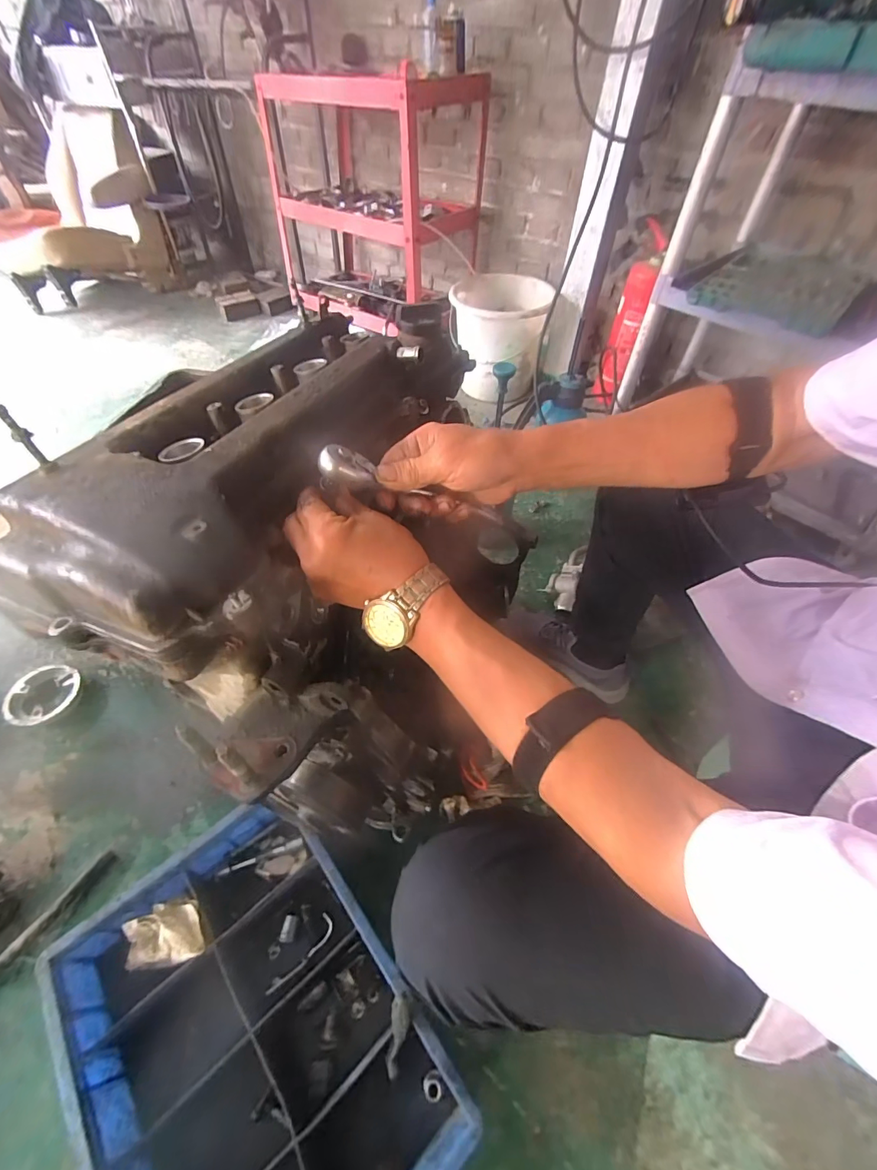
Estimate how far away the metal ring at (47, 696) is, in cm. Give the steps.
Edges: (2, 716), (81, 674)
Actual span ≈ 16.5 cm
Span in pixels = √((81 - 2)² + (716 - 674)²) = 89 px
Focal length ≈ 440 px
Distance = focal length · actual span / span in pixels = 440 · 16.5 / 89 = 81.6 cm
